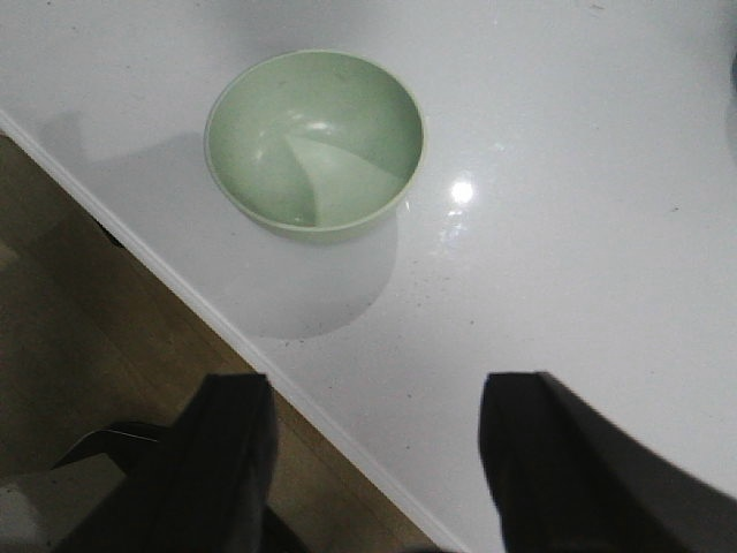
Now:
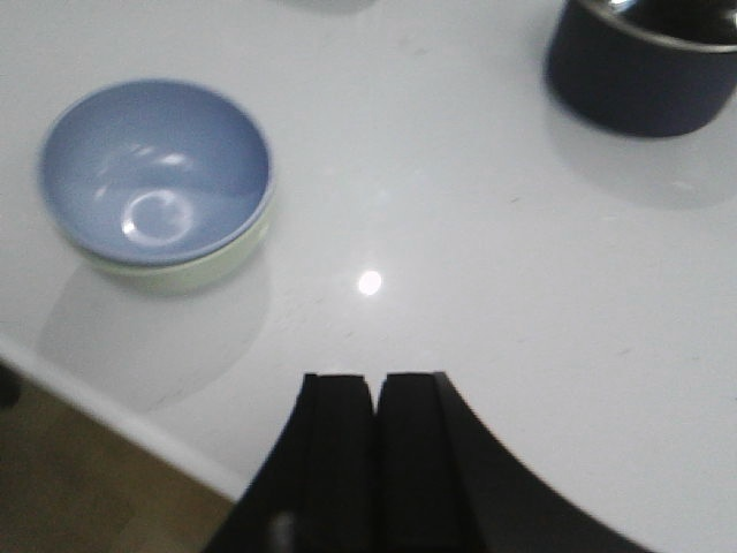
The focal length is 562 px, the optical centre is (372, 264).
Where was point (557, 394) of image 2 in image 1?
[672, 433]
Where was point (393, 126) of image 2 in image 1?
[553, 93]
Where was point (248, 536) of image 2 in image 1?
on the gripper
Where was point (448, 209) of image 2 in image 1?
[596, 204]
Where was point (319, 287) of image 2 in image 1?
[447, 264]
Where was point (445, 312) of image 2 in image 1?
[571, 320]
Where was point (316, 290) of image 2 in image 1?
[443, 267]
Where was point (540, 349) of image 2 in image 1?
[665, 382]
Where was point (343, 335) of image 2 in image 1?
[463, 321]
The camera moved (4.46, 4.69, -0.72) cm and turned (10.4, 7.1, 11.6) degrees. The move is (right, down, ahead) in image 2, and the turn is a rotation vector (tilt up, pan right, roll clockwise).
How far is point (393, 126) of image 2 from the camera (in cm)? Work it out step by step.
Same point in image 1: (553, 93)
Lens distortion: small
Without the rotation = (553, 93) rotated by (-10.4, -7.1, -11.6) degrees = (448, 179)
Disparity in x = 448 - 393 = 55 px
Pixels from centre = 448 - 372 = 76 px
Depth = (focal length * move right - pixels from centre * move ahead) / disparity = (562 * 4.46 - 76 * (-0.72)) / 55 = (2506.52 - (-54.72)) / 55 = 2561.24 / 55 = 46.6 cm
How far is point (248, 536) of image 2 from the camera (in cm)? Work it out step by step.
Same point in image 1: it moves with the camera, so can't triangulate
Depth by eye ≈ 7.0 cm
